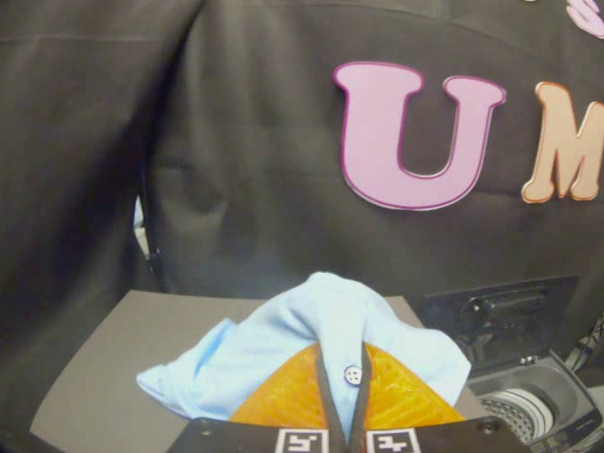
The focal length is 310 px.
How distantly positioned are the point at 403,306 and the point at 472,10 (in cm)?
64.0

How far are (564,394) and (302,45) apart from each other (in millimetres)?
918

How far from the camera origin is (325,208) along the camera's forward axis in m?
0.576

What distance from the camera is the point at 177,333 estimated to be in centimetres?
30.2

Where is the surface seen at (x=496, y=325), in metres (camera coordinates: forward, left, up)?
(0.418, -0.313, -0.193)

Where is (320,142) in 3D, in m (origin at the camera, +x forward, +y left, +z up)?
(0.529, -0.029, 0.168)

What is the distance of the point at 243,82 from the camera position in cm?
47.3

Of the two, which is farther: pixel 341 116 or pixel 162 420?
pixel 341 116

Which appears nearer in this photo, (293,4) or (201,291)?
(293,4)

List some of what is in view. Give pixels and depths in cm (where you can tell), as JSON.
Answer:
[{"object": "light blue garment", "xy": [269, 342]}, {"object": "washing machine", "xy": [531, 409], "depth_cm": 40.0}, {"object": "small white button", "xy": [352, 375]}]

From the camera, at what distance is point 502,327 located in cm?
42.1

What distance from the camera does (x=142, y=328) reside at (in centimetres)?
30.4

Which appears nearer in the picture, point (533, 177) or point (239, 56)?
point (239, 56)

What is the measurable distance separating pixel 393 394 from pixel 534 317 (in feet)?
1.681

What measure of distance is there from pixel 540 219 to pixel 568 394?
0.460 metres

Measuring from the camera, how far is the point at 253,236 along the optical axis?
577 mm

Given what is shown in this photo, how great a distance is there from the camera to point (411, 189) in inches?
21.63

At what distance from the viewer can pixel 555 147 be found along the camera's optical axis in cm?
47.3
